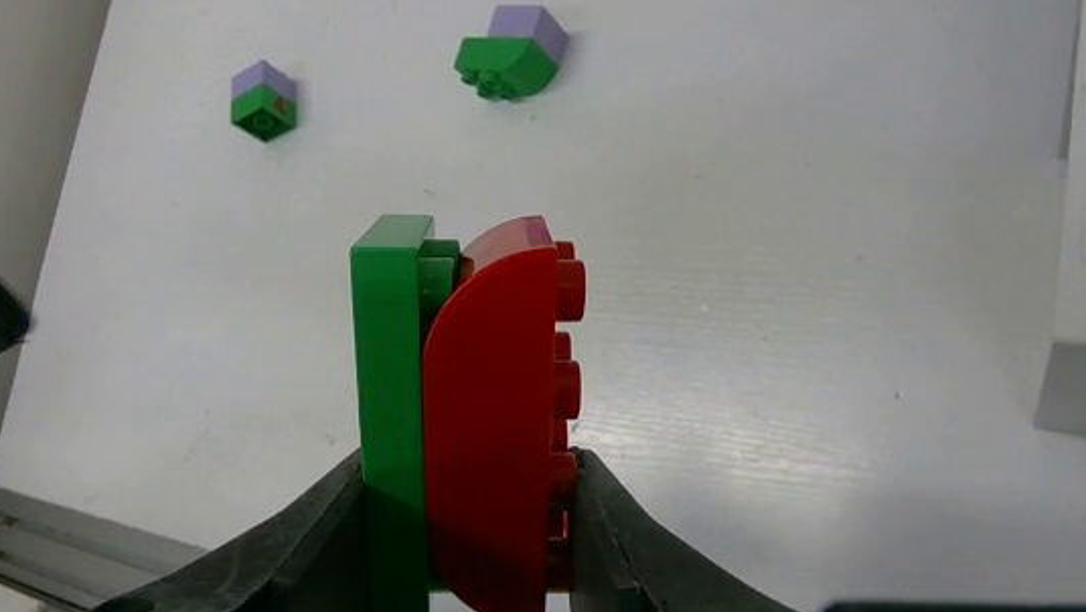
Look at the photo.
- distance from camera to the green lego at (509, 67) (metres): 0.429
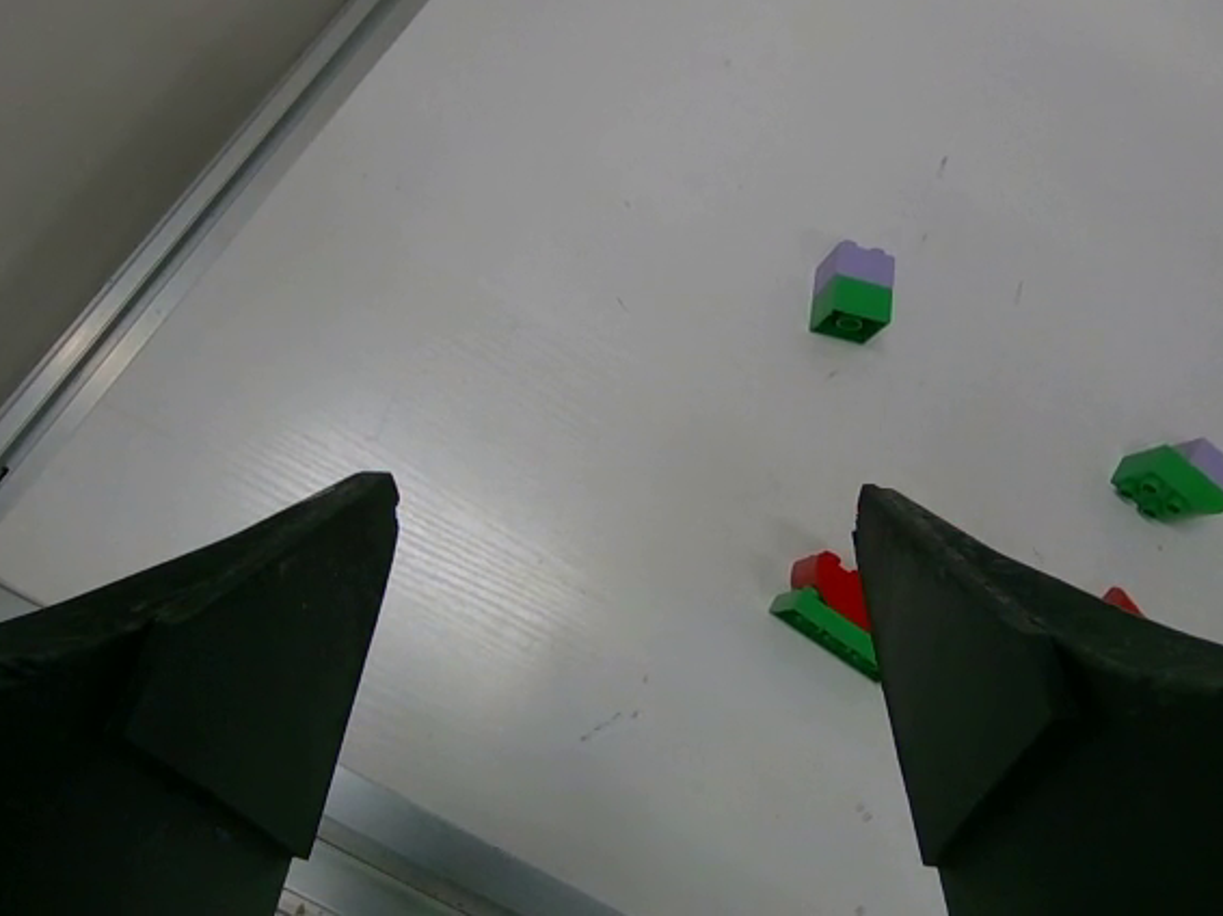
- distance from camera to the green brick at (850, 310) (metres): 0.422
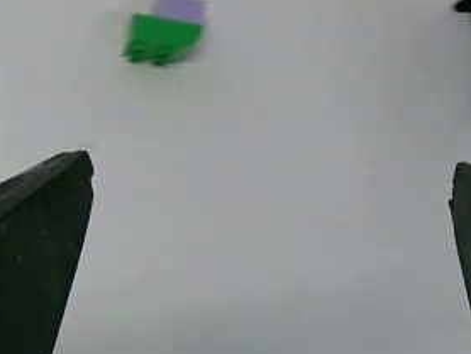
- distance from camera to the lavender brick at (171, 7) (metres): 0.444
